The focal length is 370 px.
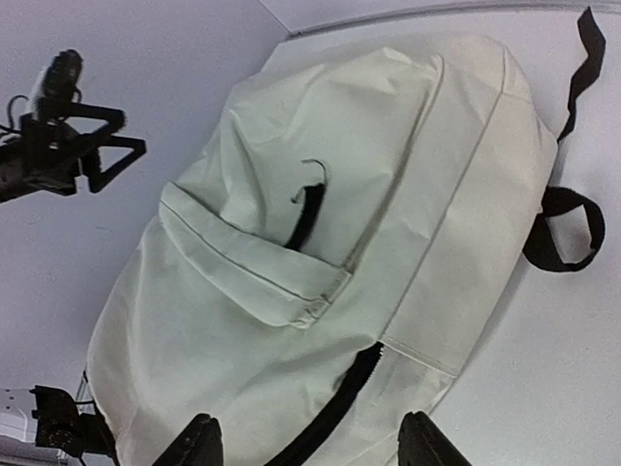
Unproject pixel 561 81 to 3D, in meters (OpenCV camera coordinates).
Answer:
(0.242, -0.148, 0.284)

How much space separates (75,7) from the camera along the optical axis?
0.442 meters

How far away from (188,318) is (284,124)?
151 mm

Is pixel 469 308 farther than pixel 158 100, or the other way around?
pixel 158 100

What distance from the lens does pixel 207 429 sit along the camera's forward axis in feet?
0.274

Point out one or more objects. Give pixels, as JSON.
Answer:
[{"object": "fabric", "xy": [301, 254]}]

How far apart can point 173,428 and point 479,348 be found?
0.231 metres

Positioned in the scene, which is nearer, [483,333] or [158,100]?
[483,333]

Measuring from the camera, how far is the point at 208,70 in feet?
2.073

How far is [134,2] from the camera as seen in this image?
19.89 inches

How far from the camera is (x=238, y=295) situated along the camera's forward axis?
8.07 inches

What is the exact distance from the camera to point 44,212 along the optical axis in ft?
1.648

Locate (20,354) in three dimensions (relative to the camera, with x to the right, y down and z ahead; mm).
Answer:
(-526, 216, 508)

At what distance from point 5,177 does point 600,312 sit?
50.8 centimetres

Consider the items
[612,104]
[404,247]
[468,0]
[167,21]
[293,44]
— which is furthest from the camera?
[293,44]

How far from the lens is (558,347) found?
0.214 m

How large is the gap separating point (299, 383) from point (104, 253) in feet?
1.793

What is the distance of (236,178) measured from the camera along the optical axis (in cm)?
26.1
